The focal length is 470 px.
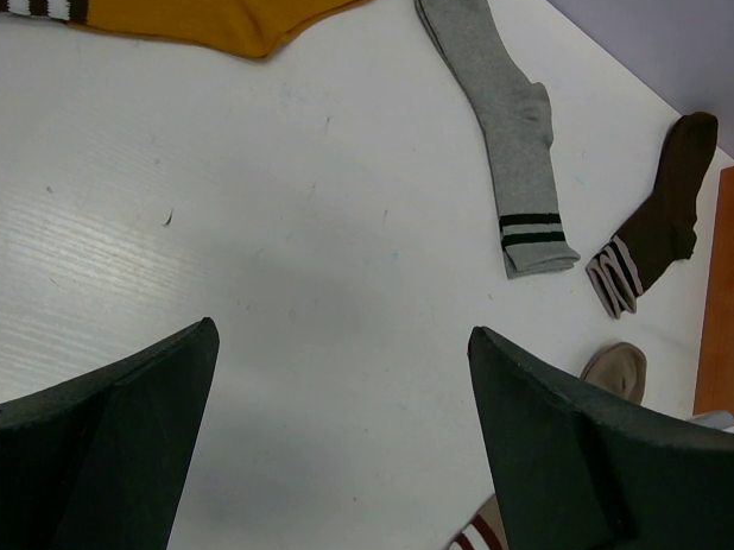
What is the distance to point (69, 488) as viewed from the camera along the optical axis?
0.246 ft

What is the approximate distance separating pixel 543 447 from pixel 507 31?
19.06 inches

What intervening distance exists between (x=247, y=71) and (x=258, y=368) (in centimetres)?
21.8

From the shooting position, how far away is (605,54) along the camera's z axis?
0.54m

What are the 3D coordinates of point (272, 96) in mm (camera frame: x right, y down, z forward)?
(-72, -135, 352)

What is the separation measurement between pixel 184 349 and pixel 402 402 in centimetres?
27.5

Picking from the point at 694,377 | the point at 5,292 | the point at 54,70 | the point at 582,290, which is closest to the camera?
the point at 5,292

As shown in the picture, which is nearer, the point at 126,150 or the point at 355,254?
the point at 126,150

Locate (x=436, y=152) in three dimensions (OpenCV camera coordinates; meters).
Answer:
(0.062, -0.109, 0.416)

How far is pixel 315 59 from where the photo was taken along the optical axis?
37.2 cm

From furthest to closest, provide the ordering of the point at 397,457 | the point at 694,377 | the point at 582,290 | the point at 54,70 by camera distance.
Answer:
the point at 694,377, the point at 582,290, the point at 397,457, the point at 54,70

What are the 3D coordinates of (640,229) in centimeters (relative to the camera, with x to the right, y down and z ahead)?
(30.9, -5.1, 52.6)

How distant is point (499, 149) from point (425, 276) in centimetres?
14.9

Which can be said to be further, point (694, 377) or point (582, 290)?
point (694, 377)

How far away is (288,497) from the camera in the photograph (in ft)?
1.06

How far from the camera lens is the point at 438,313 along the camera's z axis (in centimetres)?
39.8

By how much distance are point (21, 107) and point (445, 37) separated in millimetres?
339

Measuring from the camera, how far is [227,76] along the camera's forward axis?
0.34 meters

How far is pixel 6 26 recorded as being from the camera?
0.916 feet

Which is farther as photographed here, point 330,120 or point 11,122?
point 330,120

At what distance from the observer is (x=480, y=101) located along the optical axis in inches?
17.30

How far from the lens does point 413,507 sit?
1.203 ft
